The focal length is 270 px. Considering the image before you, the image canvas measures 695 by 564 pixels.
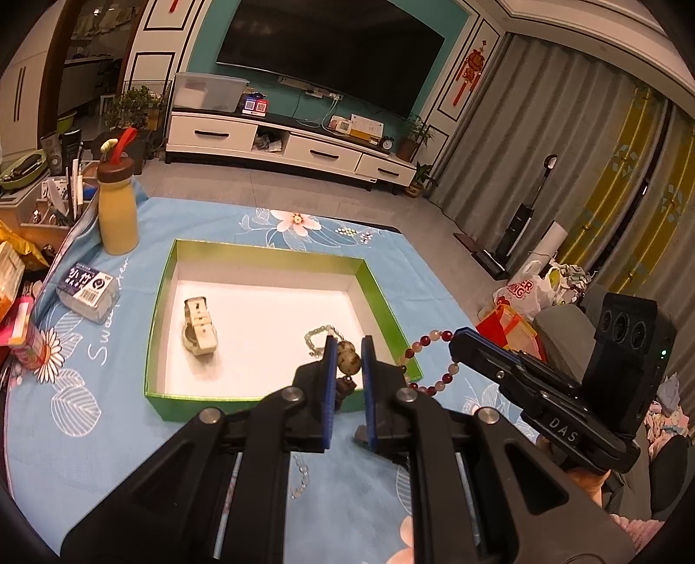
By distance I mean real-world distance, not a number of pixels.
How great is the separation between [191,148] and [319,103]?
1.052 metres

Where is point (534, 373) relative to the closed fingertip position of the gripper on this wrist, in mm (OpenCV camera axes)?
(141, 39, 24)

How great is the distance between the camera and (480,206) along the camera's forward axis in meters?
2.310

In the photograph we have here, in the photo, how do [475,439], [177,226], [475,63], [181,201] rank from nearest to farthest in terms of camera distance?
[475,439] → [177,226] → [181,201] → [475,63]

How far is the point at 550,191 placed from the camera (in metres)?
1.681

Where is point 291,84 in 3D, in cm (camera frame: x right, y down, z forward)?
(-42.1, -144.3, 161.1)

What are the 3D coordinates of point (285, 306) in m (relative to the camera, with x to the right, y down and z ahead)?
(-0.088, 0.045, 0.372)

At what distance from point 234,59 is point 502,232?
2.587 meters

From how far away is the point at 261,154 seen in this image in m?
1.651

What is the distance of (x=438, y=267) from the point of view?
1.715m

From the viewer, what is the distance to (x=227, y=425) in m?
0.067

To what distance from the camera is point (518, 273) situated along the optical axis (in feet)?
5.806

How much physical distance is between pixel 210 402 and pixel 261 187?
5.382ft

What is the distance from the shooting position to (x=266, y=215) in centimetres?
52.9

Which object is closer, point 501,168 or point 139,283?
point 139,283

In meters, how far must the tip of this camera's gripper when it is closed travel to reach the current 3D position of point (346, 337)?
0.247

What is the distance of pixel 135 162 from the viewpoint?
112.5 cm

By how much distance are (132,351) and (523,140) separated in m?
2.778

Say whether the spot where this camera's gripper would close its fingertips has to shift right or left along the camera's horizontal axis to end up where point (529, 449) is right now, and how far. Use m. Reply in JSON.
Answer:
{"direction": "right", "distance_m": 0.050}

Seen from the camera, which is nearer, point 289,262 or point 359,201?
point 289,262

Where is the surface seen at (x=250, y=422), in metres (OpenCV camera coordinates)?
(-0.027, 0.042, 0.064)

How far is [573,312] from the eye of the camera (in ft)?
3.302

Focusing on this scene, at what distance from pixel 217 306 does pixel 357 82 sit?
2.108 metres

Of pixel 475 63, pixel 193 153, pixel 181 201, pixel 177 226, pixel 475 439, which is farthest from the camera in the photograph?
pixel 475 63

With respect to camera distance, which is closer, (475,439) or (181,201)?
(475,439)

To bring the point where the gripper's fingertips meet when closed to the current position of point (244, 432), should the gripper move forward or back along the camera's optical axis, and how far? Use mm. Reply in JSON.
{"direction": "back", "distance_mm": 64}

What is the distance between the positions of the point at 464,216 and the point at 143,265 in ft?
8.848
